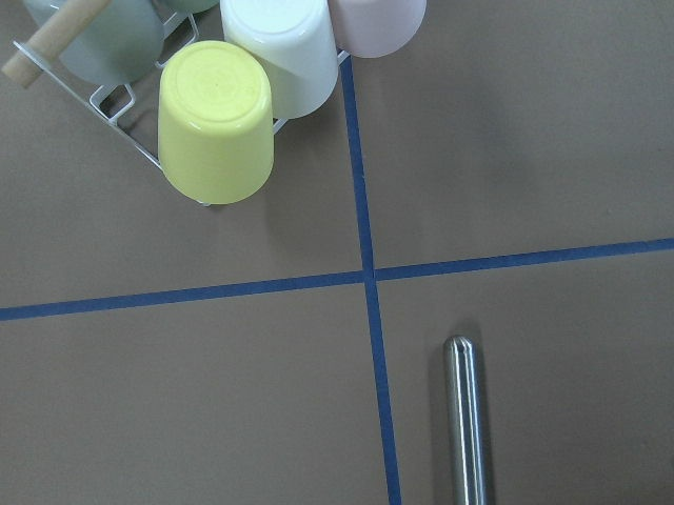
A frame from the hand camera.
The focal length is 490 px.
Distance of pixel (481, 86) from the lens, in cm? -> 41.9
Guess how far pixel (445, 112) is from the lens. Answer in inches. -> 16.4
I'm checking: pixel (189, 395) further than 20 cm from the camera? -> Yes.
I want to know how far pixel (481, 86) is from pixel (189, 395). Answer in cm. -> 35.4
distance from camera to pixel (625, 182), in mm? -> 412
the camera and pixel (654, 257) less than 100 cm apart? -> Yes.
